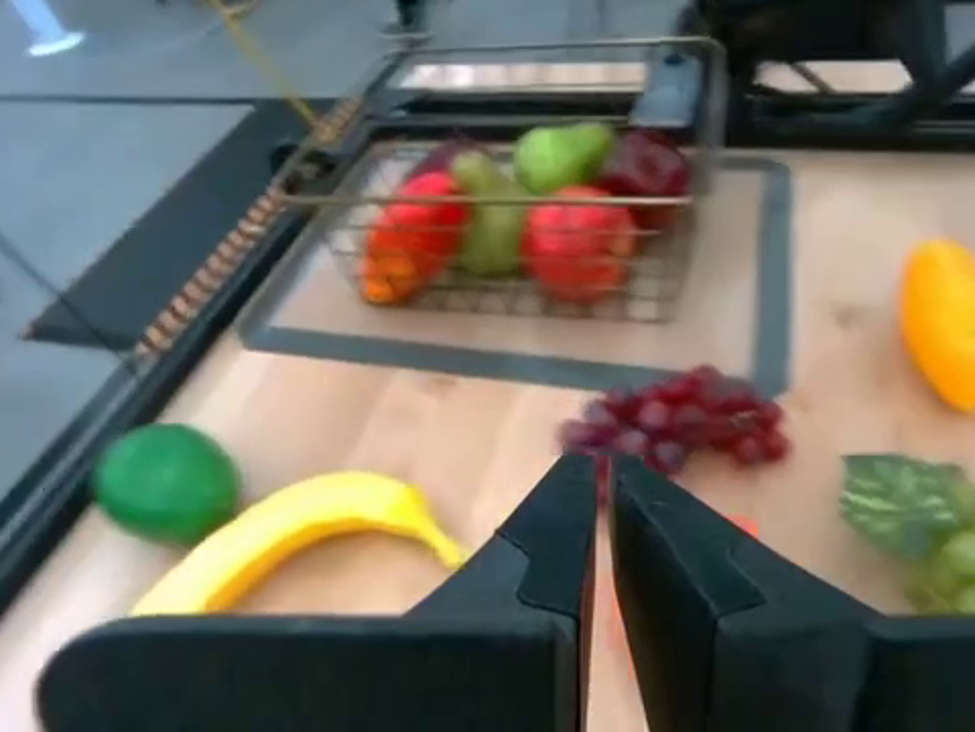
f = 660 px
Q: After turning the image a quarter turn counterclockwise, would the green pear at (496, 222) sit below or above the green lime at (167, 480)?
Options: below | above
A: above
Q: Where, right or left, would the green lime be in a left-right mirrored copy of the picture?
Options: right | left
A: right
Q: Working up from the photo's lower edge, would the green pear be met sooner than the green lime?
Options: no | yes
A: no
